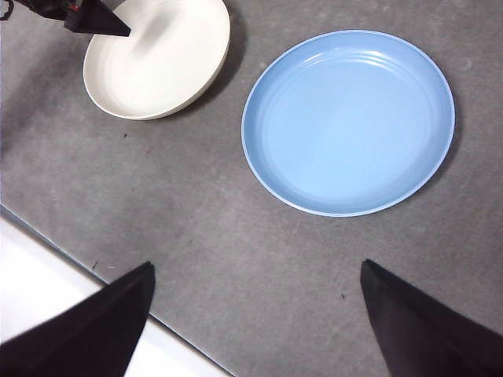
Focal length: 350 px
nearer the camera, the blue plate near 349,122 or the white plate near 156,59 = The blue plate.
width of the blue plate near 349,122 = 200 millimetres.
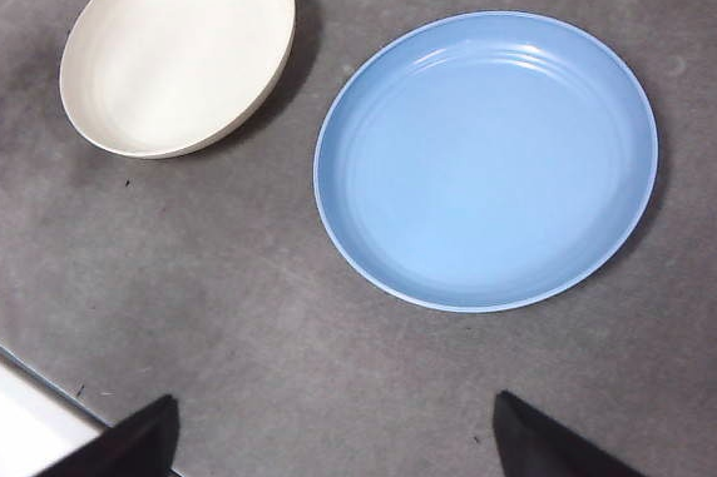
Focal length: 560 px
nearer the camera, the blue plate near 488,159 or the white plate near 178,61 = The blue plate.
